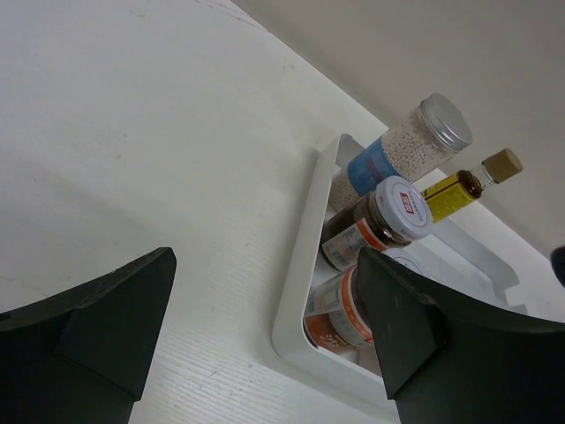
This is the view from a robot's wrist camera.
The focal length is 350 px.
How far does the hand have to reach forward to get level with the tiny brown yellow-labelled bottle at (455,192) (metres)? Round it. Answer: 0.18 metres.
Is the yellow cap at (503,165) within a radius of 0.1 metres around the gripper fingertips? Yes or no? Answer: No.
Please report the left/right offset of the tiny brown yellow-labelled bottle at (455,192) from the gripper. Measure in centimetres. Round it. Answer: 20 centimetres right.
